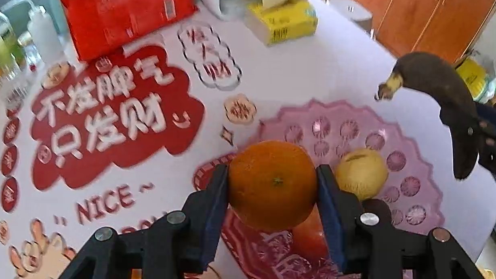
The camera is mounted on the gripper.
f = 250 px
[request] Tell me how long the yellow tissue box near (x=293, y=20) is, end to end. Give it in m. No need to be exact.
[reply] 0.15
